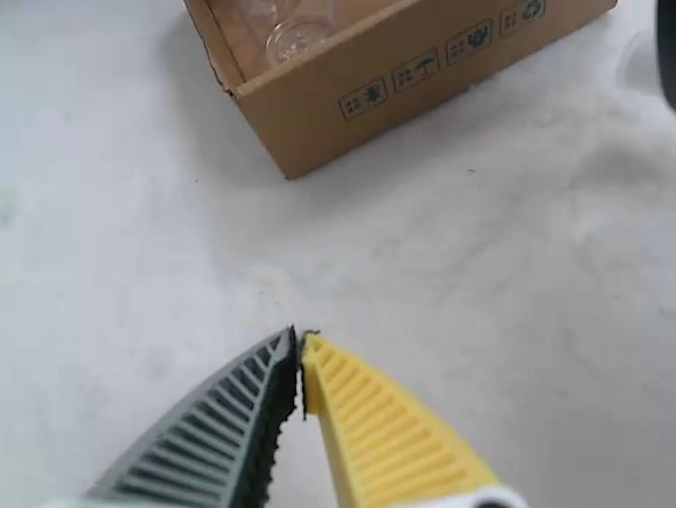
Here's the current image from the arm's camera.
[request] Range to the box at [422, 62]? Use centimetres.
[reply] Close to 20.2cm.
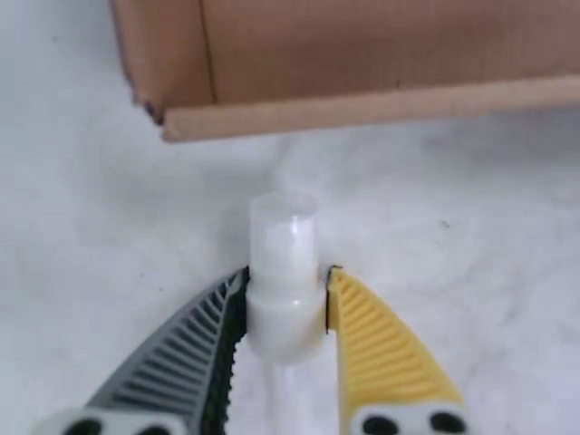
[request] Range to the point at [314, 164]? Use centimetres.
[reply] Close to 12.7cm.
